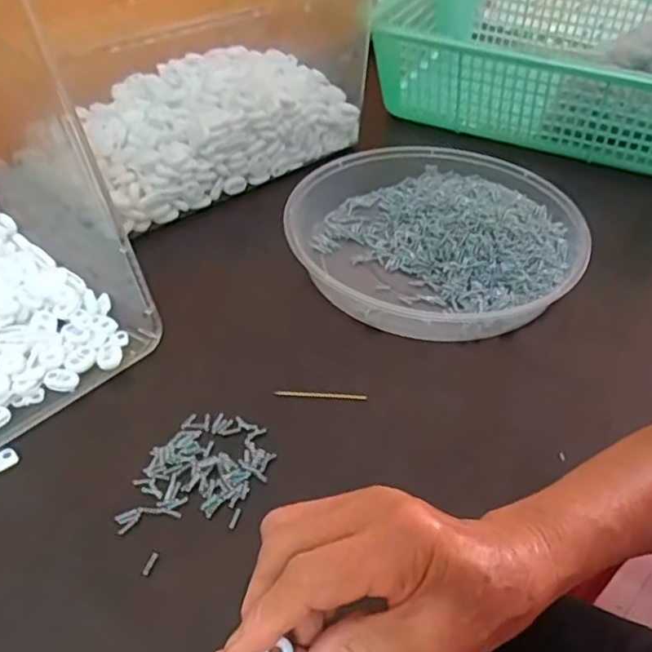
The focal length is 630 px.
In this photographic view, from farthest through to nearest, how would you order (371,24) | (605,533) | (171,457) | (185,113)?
1. (371,24)
2. (185,113)
3. (171,457)
4. (605,533)

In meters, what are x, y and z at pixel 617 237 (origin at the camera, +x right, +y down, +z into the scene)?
(0.343, -0.102, 0.721)

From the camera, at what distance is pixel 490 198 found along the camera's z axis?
0.527m

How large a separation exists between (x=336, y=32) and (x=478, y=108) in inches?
7.60

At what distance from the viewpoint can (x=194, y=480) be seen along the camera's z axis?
0.365 metres

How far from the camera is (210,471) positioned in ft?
1.207

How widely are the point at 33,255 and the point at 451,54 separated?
415 millimetres

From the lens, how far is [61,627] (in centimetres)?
30.3

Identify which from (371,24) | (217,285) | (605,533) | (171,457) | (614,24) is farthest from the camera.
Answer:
(614,24)

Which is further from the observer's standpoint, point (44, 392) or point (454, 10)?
point (454, 10)

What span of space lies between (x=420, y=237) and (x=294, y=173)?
0.555 ft

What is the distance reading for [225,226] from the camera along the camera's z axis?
57.9 centimetres

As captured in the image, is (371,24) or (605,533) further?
(371,24)

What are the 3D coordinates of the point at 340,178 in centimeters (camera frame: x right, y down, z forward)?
(1.6, -12.6, 57.7)

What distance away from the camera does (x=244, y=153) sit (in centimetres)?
58.6

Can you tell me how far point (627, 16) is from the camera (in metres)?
0.775

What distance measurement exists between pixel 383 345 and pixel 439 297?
0.069m

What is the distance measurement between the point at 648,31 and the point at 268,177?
1.286 feet

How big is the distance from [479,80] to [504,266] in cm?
24.3

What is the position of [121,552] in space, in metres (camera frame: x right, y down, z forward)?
(-0.106, 0.120, 0.332)

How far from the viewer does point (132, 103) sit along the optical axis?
24.24 inches

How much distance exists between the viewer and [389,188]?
1.943 feet

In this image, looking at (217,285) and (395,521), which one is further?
(217,285)
